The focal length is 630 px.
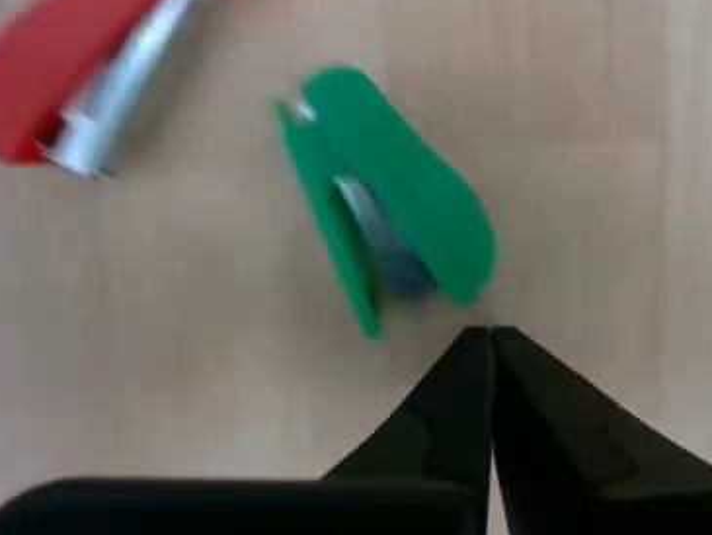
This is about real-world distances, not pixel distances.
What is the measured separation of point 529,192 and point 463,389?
0.041m

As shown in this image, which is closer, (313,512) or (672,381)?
(313,512)

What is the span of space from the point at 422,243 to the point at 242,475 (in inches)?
2.05

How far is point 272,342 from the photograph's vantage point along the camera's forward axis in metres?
0.110

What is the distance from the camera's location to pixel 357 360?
0.110 metres

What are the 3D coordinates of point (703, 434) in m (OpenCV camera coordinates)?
(0.064, 0.031, 0.111)

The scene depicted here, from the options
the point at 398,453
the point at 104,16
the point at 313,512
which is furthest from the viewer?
the point at 104,16

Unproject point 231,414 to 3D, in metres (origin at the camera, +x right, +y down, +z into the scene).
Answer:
(-0.021, 0.025, 0.112)

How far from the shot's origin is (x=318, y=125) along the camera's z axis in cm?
10.0

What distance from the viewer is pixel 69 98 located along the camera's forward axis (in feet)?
0.318

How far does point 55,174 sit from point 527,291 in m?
0.079

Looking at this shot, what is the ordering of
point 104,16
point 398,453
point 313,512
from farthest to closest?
point 104,16 > point 398,453 > point 313,512

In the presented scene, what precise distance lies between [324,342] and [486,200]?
3.7cm

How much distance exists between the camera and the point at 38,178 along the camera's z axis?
0.106m

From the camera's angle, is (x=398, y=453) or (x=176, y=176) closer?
(x=398, y=453)

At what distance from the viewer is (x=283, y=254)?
0.350ft

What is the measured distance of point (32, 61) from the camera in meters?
0.095

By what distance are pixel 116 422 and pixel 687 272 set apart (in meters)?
0.102

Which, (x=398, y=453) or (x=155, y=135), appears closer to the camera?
(x=398, y=453)

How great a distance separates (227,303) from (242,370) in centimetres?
1.2

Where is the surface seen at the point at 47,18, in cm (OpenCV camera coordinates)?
(-4.4, -3.6, 9.4)

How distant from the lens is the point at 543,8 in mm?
98

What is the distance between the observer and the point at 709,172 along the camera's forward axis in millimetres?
102
